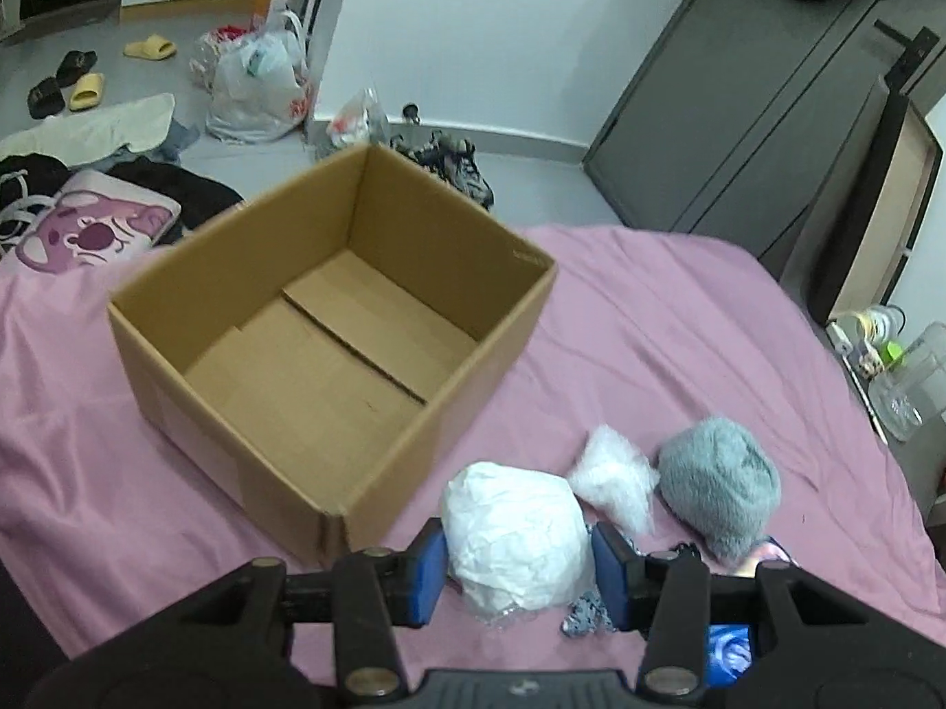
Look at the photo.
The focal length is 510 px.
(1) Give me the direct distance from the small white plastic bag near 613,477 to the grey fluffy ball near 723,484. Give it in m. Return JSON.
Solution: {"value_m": 0.072}
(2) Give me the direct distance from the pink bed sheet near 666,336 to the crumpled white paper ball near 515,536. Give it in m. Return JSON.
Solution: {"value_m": 0.353}
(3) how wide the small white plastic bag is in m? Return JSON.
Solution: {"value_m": 0.060}
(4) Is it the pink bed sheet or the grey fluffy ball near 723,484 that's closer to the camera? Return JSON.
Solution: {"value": "grey fluffy ball"}
